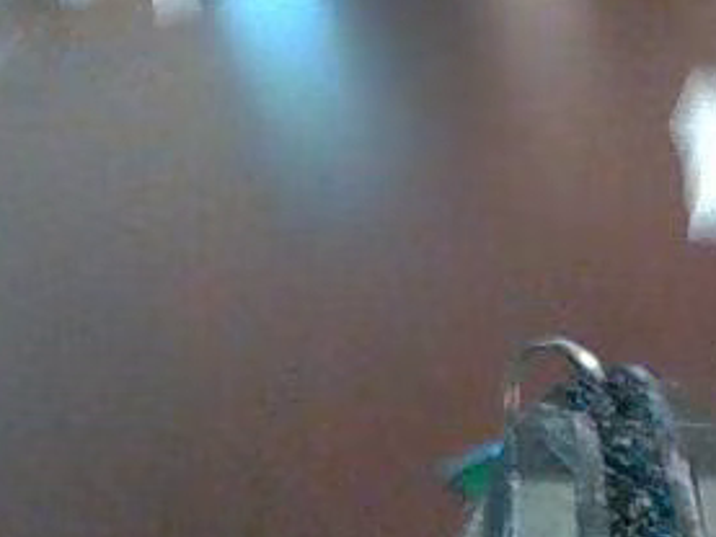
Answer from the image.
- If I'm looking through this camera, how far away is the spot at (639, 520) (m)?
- about 0.076 m
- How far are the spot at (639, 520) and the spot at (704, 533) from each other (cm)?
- about 0.5 cm
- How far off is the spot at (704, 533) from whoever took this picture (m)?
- about 0.075 m
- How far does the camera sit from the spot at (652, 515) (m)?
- about 0.077 m
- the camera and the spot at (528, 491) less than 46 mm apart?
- no
